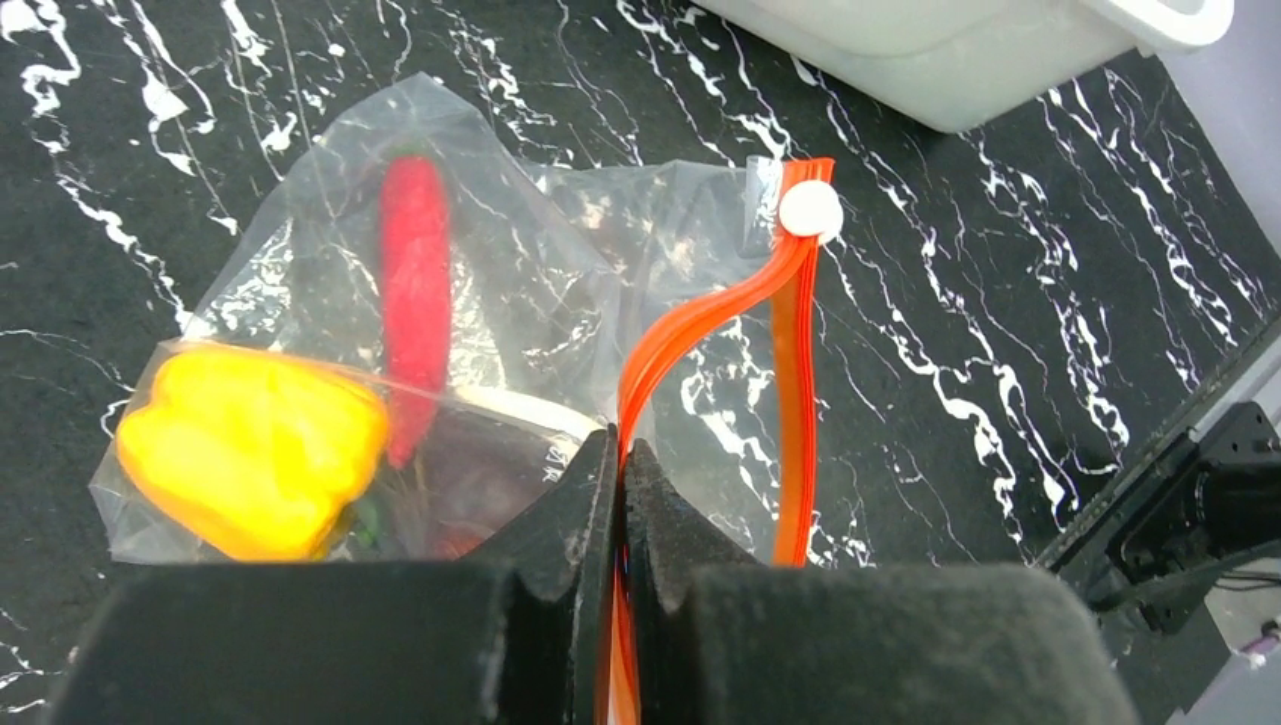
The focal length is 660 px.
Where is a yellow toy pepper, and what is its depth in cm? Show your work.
Position in the image: (251, 444)
Edges: (155, 379), (346, 503)
Apparent size = √((346 - 155)² + (503 - 379)²) = 228 px
Real size ≈ 7.7 cm
Depth = focal length · real size / apparent size = 660 · 7.7 / 228 = 22.3 cm
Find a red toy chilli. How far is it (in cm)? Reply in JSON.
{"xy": [416, 301], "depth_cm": 30.5}
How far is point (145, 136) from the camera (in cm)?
28.2
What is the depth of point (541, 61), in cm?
35.1
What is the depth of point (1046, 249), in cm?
45.3
